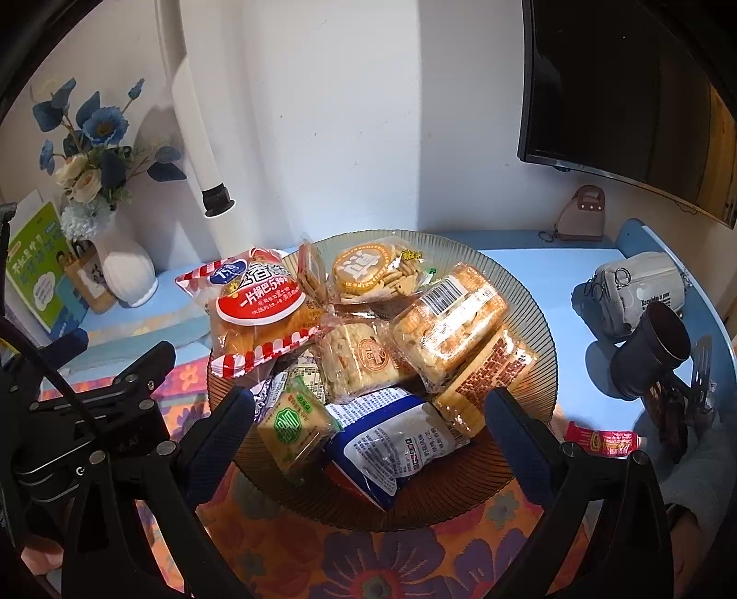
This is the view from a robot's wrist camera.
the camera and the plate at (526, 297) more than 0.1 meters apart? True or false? true
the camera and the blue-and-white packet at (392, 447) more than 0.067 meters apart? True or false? true
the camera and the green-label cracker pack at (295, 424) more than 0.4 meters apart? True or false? false
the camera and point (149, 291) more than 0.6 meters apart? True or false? false
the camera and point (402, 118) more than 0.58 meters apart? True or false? false
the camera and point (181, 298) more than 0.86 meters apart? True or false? false
